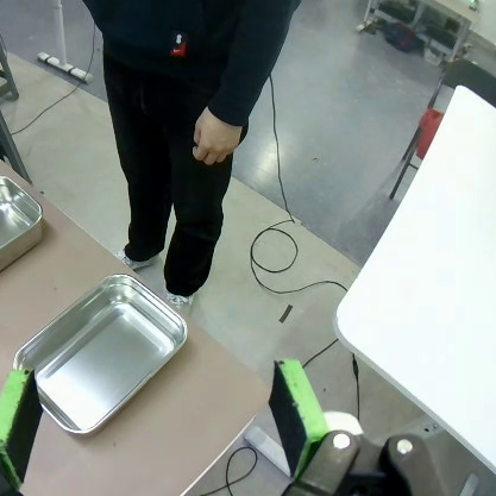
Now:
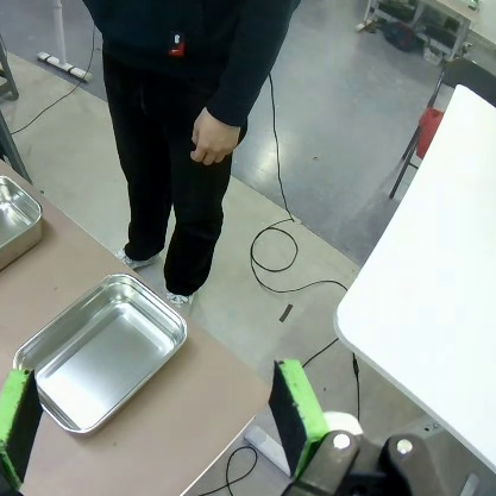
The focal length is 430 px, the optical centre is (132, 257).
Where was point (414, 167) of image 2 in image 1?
[414, 167]
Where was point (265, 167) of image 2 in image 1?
[265, 167]
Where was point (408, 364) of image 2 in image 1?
[408, 365]
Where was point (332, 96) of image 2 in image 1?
[332, 97]
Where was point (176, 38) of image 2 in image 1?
[178, 38]
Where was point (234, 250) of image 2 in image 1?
[234, 251]
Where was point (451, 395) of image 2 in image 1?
[450, 396]
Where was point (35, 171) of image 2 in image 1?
[35, 172]
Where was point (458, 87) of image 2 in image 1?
[458, 88]
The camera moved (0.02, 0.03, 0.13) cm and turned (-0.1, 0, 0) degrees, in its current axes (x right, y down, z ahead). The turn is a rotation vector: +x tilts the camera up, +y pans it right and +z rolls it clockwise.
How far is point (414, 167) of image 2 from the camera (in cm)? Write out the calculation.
Match in image 1: (414, 167)
Lens distortion: too large to triangulate
Estimated depth ≈ 201.1 cm
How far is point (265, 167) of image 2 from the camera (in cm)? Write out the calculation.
Match in image 1: (265, 167)
Lens distortion: too large to triangulate
Estimated depth ≈ 203.3 cm
